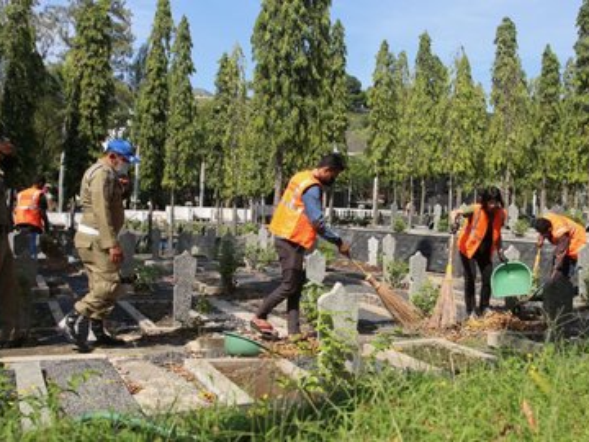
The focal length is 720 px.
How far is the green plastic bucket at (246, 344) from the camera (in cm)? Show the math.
Opposite edges: (223, 345), (263, 347)
Actual span ≈ 33.0 cm
Span in the image = √((263 − 223)² + (347 − 345)²) = 40 px
Distance from the camera = focal length × actual span ÷ span in the image = 720 × 33.0 ÷ 40 = 594.0 cm
